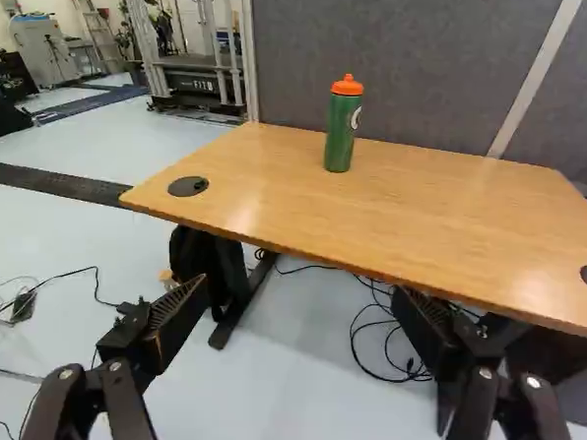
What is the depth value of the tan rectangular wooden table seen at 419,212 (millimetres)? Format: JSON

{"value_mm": 503}

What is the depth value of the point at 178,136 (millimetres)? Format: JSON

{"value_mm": 2666}

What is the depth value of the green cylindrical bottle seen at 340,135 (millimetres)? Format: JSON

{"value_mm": 572}

